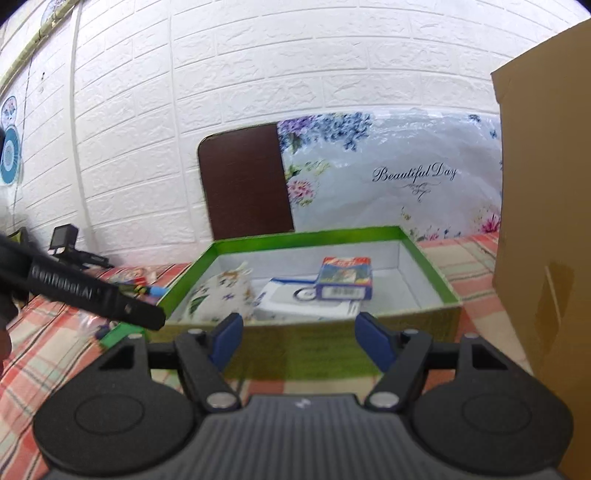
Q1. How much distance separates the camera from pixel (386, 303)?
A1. Around 32.5 cm

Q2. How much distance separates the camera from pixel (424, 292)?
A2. Around 28.5 cm

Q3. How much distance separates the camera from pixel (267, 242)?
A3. Around 40.5 cm

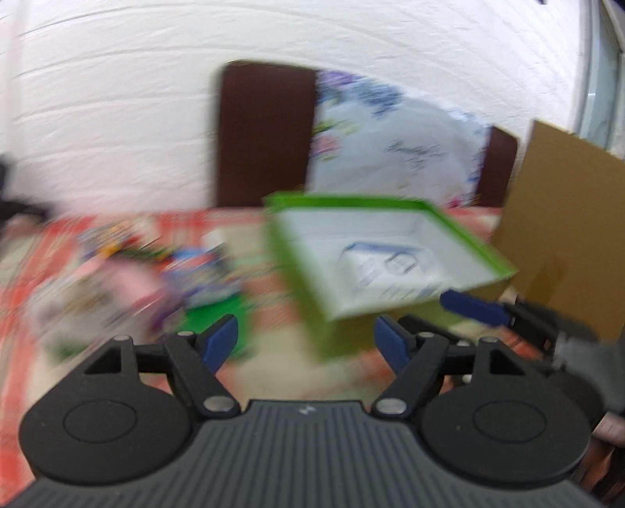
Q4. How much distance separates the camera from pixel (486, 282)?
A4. Around 28.2 cm

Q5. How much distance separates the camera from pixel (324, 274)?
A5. Around 36.5 cm

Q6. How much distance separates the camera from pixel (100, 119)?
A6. Around 34.7 cm

